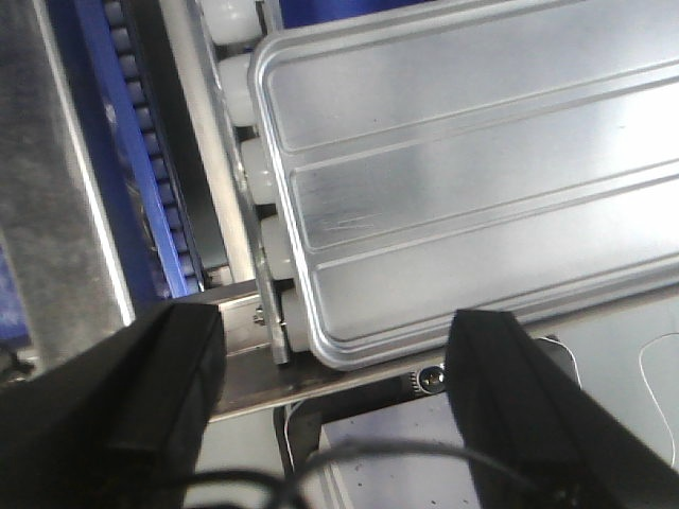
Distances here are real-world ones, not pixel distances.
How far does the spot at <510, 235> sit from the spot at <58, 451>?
~6.9 inches.
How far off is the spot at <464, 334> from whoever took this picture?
~4.1 inches.
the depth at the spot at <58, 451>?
~2.6 inches.
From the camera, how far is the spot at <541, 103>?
~8.0 inches.
